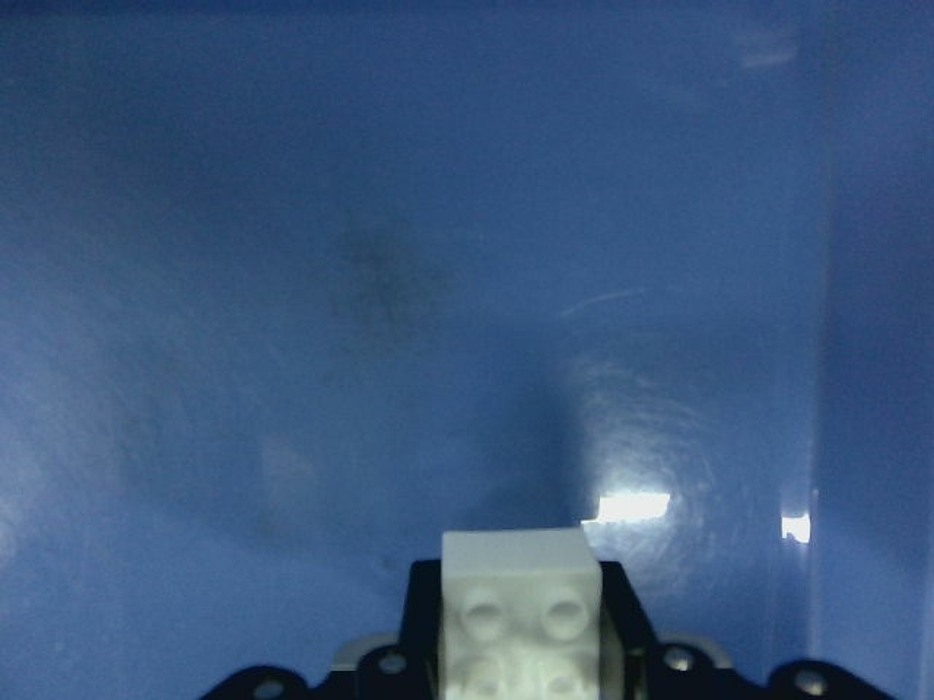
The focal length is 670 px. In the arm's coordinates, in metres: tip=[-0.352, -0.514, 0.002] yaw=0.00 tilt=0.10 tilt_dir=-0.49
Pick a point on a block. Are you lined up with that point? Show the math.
Block: at (520, 589)
Going straight down, the gripper lands at: (523, 594)
Offset right in the image ≈ -0.004 m
Offset up in the image ≈ 0.013 m
Image right, in the arm's axes = (cos(yaw), sin(yaw)) = (cos(0.00), sin(0.00)) = (1.000, 0.000)
Image up, in the arm's axes = (-sin(yaw), cos(yaw)) = (0.000, 1.000)
Move = offset right * image right + offset up * image up = -0.004 * (1.000, 0.000) + 0.013 * (0.000, 1.000) = (-0.004, 0.013) m
New position = tip + move = (-0.352, -0.514) + (-0.004, 0.013) = (-0.356, -0.501) m
Length of the move = sqrt((-0.004)^2 + 0.013^2) = 0.014 m
Lined up (within 0.02 m)? 0.014 < 0.02, so yes
